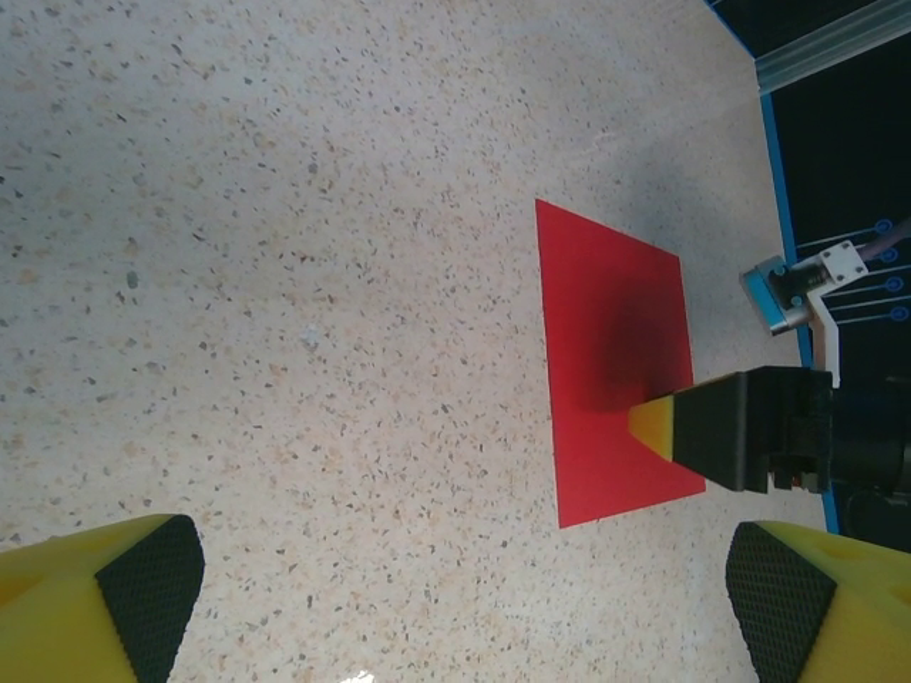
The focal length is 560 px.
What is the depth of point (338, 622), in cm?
20.3
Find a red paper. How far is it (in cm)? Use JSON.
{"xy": [615, 309], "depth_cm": 37.5}
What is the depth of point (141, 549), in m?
0.078
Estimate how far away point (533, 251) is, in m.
0.321
